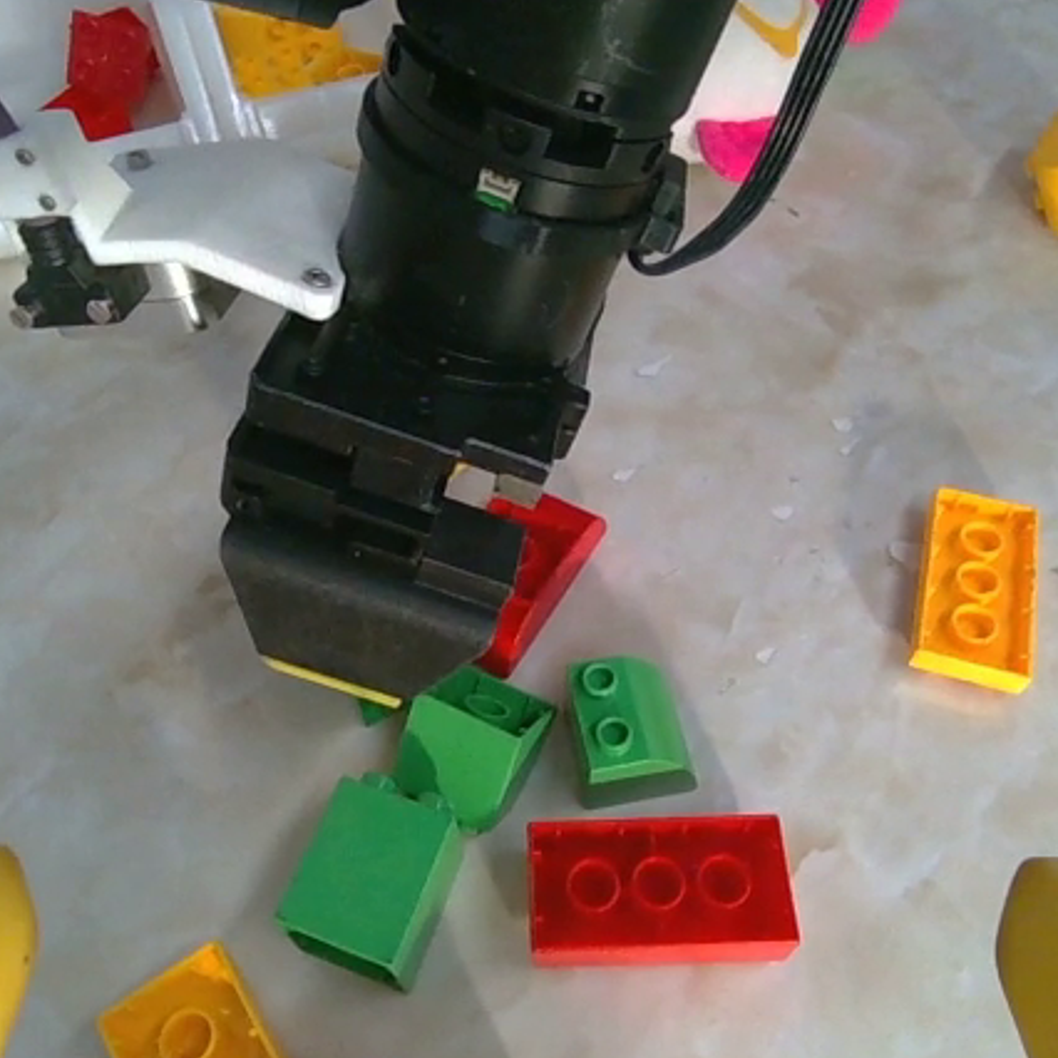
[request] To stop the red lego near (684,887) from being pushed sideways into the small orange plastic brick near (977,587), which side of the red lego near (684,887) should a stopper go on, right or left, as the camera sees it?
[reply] Right.
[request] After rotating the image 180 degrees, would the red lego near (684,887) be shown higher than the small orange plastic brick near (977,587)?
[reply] Yes.
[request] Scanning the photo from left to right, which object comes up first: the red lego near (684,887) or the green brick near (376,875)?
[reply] The green brick.
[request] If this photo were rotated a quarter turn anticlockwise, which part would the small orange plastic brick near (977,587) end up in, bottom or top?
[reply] Top.
